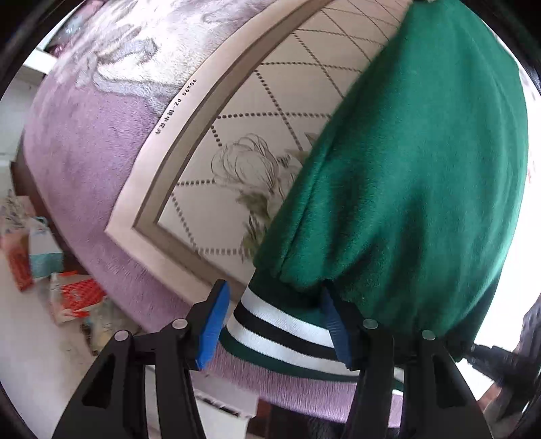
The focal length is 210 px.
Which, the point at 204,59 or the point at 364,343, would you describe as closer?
the point at 364,343

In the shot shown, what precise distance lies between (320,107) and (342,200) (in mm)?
97

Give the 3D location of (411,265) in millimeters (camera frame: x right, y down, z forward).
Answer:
(90, 23, 108)

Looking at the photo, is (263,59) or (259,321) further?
(263,59)

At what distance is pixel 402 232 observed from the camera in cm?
10.8

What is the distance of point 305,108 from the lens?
0.488 ft

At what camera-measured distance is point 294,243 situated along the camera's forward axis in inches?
3.92

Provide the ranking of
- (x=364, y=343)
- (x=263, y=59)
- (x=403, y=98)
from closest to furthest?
(x=364, y=343) → (x=403, y=98) → (x=263, y=59)

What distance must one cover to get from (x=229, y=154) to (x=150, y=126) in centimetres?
9.9

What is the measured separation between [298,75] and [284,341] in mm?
204

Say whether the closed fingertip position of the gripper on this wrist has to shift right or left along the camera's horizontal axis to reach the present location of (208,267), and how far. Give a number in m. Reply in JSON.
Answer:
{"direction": "left", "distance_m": 0.050}

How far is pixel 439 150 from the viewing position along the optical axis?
0.099 metres

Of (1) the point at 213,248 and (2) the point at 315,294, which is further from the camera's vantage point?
(1) the point at 213,248

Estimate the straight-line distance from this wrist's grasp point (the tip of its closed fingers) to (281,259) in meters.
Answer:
0.037

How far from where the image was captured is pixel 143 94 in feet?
0.531

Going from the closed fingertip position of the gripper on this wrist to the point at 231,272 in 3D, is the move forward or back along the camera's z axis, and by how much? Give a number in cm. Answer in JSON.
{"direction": "forward", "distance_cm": 3.2}

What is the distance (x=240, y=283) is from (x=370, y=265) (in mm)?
102

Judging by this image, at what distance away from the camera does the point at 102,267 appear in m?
0.172

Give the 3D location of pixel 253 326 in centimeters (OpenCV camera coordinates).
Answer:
(-0.9, 5.2, 10.3)

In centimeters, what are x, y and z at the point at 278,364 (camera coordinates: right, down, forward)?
(0.5, 8.0, 10.4)

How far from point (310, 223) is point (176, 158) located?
13.3 cm

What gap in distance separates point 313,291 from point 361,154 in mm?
78

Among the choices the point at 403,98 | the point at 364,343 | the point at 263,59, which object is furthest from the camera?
the point at 263,59

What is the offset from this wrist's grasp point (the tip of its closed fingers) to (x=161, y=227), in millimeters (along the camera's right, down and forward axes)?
(-95, -36, 35)

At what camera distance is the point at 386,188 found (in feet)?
0.324

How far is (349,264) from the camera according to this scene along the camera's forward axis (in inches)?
4.19

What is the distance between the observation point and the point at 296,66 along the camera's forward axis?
144 millimetres
